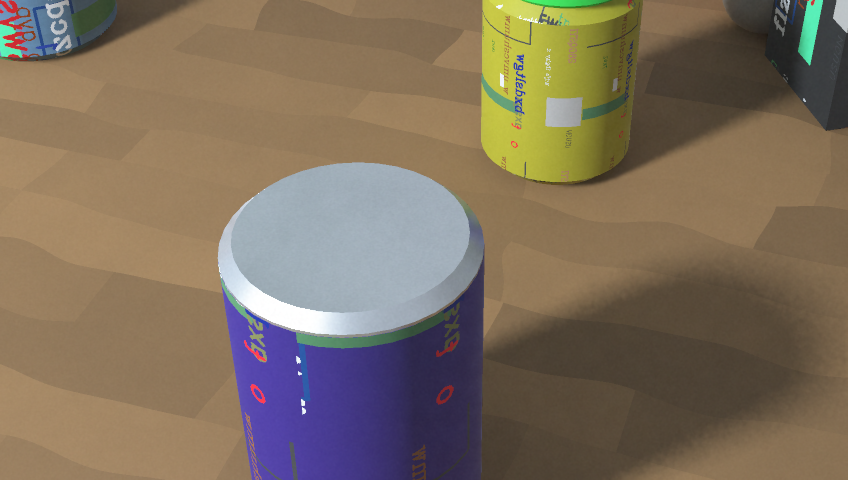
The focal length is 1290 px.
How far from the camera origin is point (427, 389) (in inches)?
13.81

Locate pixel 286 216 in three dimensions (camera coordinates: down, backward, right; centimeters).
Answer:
(-0.7, -36.1, -3.9)

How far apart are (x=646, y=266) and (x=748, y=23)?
0.606 feet

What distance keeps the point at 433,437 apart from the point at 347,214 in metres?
0.068

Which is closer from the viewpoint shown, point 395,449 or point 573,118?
point 395,449

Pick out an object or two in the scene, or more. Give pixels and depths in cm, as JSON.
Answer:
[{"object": "can", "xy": [357, 326], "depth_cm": 32.9}]

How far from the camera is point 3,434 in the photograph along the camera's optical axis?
0.447 meters

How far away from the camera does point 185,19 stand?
0.671 meters

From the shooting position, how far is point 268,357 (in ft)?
1.128

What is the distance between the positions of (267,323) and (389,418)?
4.4 centimetres

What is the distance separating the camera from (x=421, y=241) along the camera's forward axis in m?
0.352

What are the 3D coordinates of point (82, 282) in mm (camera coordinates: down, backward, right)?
(17, -509, -135)

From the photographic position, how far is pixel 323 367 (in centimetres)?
33.7

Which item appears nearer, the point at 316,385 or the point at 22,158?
the point at 316,385

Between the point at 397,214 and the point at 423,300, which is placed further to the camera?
the point at 397,214

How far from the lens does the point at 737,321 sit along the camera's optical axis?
48.5 centimetres

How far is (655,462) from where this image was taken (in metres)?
0.432

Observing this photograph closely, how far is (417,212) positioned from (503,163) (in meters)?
0.195
